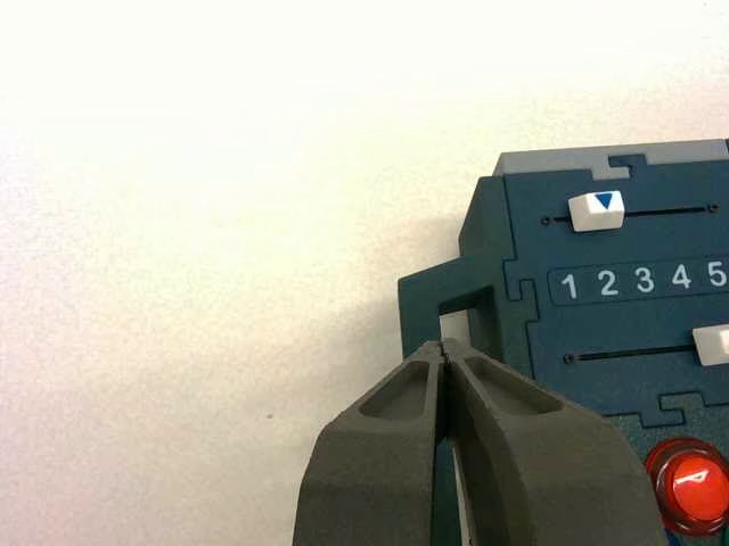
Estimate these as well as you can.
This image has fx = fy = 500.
Seen from the camera, the point at (x=304, y=319) lies at a depth of 24 centimeters.
Seen from the camera, the point at (x=688, y=108) lies at a depth of 26 centimeters.
Seen from the camera, the point at (x=519, y=452) lies at a depth of 7 centimeters.
Seen from the camera, the point at (x=343, y=158) lies at a depth of 26 centimeters.
